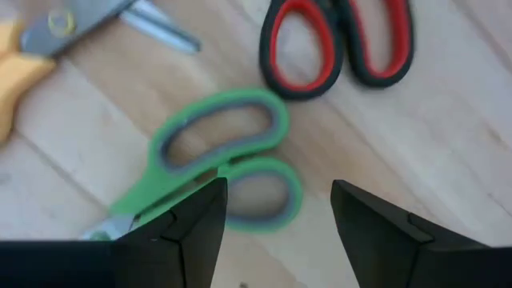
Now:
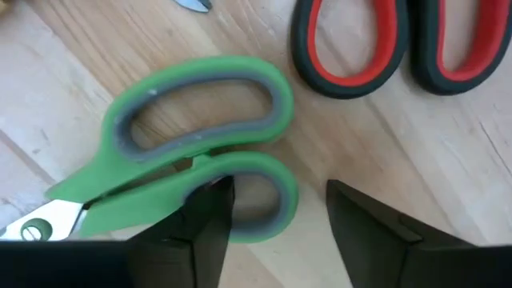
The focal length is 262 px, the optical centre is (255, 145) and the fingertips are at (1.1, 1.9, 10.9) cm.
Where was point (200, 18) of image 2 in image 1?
[194, 58]
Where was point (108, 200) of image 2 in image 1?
[152, 211]
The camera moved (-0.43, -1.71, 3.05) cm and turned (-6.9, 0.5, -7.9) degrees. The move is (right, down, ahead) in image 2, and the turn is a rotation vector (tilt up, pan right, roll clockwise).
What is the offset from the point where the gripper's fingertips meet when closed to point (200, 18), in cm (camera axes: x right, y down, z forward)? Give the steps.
Match in image 1: (194, 58)
Lens distortion: small
Corrected for the turn = (194, 58) rotated by (6.9, -0.5, 7.9) degrees = (204, 13)
Disparity in y = 13 - 18 = -5 px, too small to triangulate
Depth by eye ≈ 9.3 cm
Right of the camera = (x - centre x) × depth / focal length = (200 - 255) × 9.3 / 262 = -2.0 cm
Down from the camera = (y - centre y) × depth / focal length = (18 - 145) × 9.3 / 262 = -4.5 cm
From the fingertips = (right, down, depth) - fingertips = (-2.0, -4.5, 9.3) - (1.1, 1.9, 10.9) = (-3.1, -6.4, -1.6) cm
Between the fingers? no
